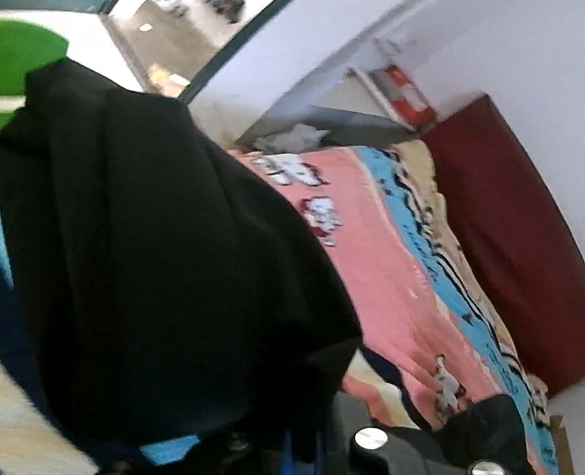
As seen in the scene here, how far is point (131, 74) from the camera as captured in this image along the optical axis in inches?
57.73

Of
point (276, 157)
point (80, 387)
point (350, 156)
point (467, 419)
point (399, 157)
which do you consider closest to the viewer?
point (80, 387)

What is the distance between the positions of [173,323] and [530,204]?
1.75m

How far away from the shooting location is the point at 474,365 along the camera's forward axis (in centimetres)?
90.6

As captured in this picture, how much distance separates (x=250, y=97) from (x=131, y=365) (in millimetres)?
1261

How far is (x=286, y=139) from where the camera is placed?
138.9 cm

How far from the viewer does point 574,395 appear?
1432mm

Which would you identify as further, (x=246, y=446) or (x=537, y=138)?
(x=537, y=138)

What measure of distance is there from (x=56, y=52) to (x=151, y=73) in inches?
40.75

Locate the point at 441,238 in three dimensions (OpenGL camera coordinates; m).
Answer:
(0.573, 0.001, -1.387)

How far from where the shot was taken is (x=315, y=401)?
8.1cm

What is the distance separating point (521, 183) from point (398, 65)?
736mm

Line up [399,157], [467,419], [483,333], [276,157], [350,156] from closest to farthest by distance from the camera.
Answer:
[467,419] < [276,157] < [350,156] < [483,333] < [399,157]

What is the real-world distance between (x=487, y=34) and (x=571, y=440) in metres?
1.93

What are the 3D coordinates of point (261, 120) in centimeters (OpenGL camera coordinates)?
(-10.6, 39.8, -125.0)

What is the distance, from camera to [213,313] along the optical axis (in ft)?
0.22

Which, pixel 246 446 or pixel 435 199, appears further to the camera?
pixel 435 199

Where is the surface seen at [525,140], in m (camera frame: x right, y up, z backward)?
(1.064, 0.467, -1.475)

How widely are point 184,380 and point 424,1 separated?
1340 mm

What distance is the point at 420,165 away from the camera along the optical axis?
148.2cm

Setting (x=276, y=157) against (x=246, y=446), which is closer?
(x=246, y=446)

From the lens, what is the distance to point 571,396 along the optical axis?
1444 mm

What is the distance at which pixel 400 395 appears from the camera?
475 mm
